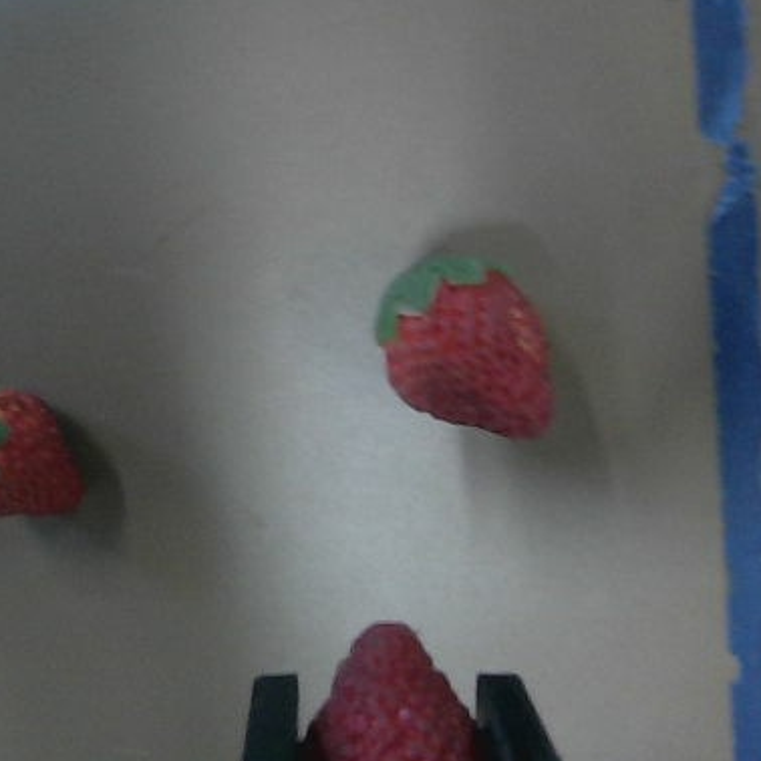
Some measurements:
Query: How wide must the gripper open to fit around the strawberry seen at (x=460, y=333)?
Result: The width across the strawberry seen at (x=460, y=333) works out to 31mm.
